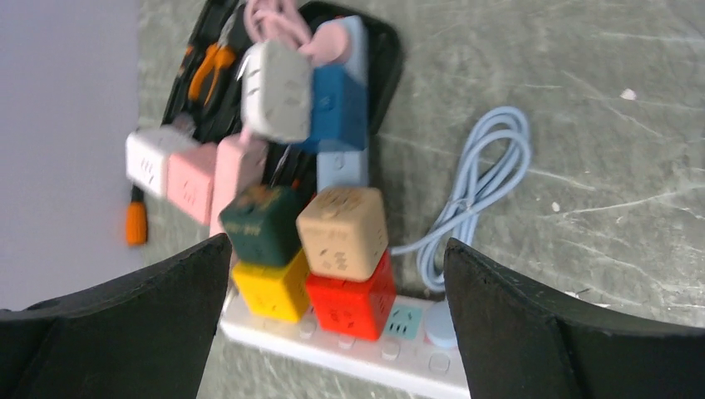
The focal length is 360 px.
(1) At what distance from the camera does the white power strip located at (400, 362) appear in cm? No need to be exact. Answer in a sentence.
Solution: The range from the camera to the white power strip located at (400, 362) is 30 cm.
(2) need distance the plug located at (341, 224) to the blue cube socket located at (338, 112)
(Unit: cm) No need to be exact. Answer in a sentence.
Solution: The segment joining the plug located at (341, 224) and the blue cube socket located at (338, 112) has a length of 9 cm.
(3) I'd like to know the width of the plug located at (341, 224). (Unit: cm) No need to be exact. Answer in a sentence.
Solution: Side to side, the width of the plug located at (341, 224) is about 7 cm.
